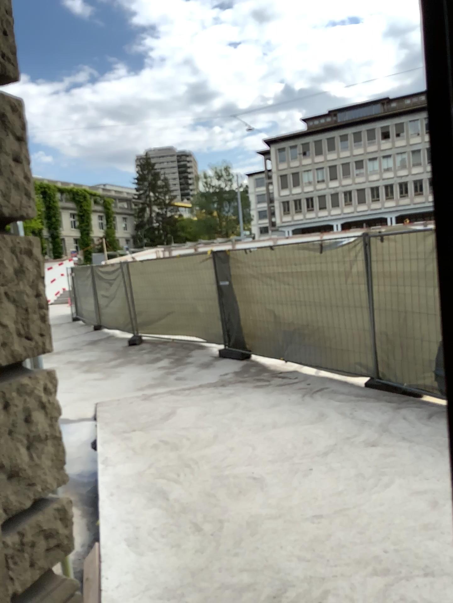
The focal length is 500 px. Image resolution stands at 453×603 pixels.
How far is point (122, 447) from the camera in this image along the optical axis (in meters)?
4.63

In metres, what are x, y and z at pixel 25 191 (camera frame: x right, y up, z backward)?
(-0.71, 0.38, -1.75)

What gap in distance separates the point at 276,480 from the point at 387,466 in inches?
31.8

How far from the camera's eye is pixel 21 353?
69.4 inches

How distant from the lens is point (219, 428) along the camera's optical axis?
4809 mm

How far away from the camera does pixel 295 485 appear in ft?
11.1

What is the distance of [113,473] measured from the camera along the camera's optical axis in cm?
398

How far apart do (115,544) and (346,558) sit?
1259 millimetres

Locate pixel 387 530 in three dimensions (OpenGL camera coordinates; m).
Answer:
(0.86, -1.24, -2.67)

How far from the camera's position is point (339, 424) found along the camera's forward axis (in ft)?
15.3

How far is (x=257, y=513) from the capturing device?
3.00 m

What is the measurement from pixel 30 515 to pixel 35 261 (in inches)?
35.8

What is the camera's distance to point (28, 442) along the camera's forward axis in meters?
1.76

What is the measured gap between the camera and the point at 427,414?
15.7 ft

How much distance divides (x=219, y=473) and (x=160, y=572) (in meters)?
1.29

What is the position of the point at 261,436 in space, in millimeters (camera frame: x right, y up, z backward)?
(311, -1231, -4500)

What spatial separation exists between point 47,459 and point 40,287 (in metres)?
0.63
